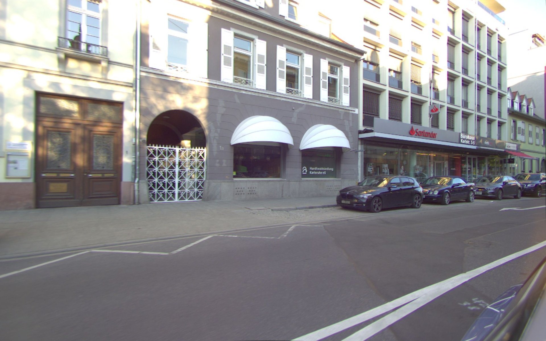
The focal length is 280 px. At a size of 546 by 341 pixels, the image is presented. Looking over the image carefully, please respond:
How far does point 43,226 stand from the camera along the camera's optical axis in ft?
22.6

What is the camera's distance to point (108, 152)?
10.3m

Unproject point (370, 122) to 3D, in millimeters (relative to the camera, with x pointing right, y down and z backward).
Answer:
(6586, -2825, -18372)

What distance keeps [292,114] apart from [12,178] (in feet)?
36.7

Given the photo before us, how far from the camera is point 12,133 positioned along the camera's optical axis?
8.69 m

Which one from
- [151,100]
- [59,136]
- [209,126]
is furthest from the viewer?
[209,126]

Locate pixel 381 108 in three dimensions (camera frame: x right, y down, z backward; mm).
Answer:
(7598, -3856, -19080)

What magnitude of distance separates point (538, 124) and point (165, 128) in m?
43.5

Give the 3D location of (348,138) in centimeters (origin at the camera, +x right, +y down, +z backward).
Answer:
(467, -164, -1675)

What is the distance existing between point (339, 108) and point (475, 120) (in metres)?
17.6

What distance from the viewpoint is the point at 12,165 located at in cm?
866

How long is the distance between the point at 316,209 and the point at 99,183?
8097 millimetres

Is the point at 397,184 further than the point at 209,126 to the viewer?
No

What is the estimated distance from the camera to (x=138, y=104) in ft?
34.3

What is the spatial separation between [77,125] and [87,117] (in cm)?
41

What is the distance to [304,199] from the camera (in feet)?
43.7

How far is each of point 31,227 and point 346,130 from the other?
578 inches

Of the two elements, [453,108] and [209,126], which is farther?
[453,108]

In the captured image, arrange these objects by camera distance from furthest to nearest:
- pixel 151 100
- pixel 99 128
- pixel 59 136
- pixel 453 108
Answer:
pixel 453 108 → pixel 151 100 → pixel 99 128 → pixel 59 136

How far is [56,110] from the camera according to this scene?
9464 mm

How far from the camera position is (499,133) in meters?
28.6

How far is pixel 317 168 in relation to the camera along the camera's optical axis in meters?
15.7

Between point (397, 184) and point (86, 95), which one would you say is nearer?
point (86, 95)
